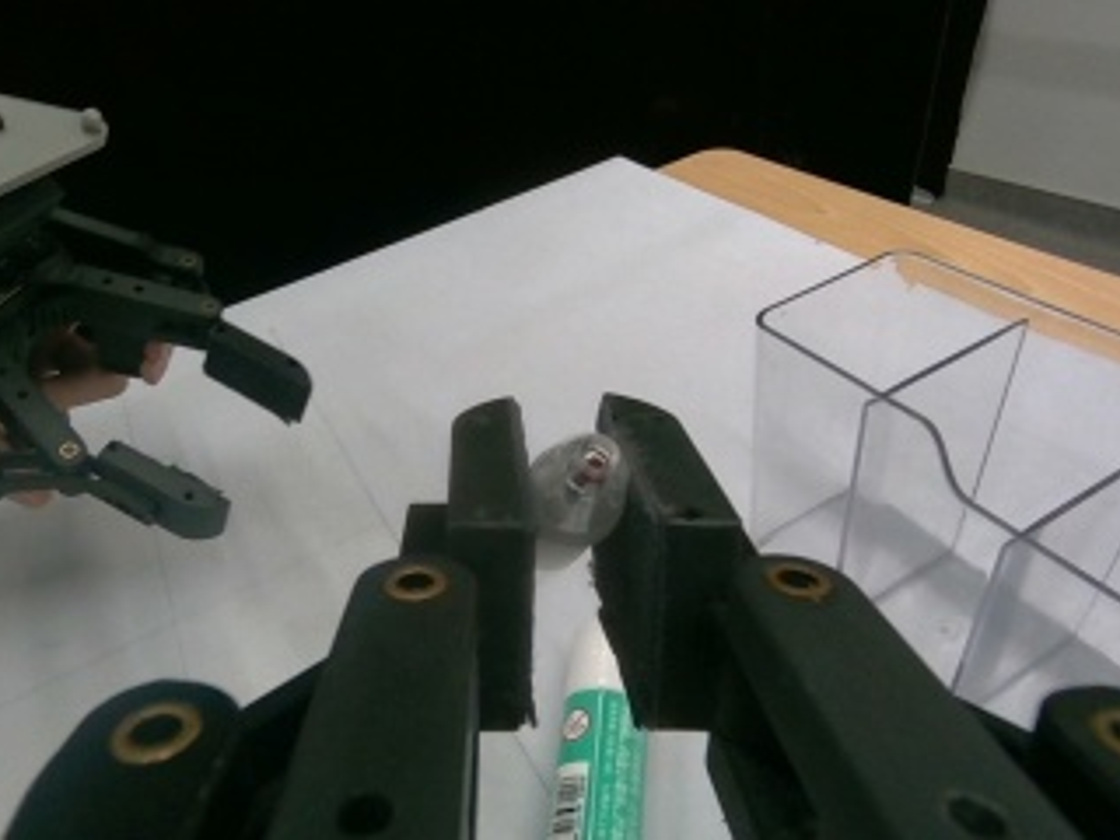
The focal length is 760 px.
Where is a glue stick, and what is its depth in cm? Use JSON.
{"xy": [603, 743], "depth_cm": 20.7}
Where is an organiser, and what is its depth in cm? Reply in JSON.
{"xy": [995, 460], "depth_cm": 22.6}
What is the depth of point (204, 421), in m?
0.405
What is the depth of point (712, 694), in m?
0.079
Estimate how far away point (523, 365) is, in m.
0.394
